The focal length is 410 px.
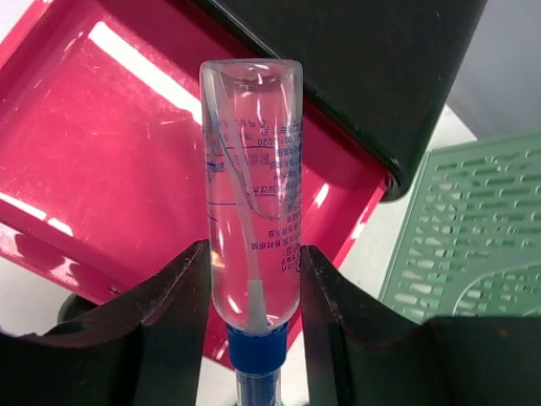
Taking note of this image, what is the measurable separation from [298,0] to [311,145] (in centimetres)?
7.3

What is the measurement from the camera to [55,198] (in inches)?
7.18

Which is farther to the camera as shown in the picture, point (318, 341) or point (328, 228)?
point (328, 228)

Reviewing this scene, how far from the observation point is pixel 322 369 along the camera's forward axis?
0.082m

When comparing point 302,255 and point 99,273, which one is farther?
point 99,273

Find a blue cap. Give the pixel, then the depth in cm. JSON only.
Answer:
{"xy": [257, 347], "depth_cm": 14.2}

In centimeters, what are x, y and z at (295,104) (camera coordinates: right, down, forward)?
(0.8, -3.0, 12.7)

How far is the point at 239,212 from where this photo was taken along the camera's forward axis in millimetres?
130

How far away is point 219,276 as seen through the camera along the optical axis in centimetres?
14.0

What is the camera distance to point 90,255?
0.617 ft

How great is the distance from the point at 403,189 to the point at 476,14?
115 millimetres

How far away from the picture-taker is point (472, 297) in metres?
0.344

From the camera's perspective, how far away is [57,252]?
17.9cm

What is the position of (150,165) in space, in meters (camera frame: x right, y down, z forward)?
(-0.058, -0.018, 0.198)

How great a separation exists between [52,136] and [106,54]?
0.045 m

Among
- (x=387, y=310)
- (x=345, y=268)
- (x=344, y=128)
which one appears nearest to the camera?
(x=387, y=310)

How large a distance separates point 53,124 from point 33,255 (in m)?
0.058

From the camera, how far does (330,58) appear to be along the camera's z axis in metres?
0.177
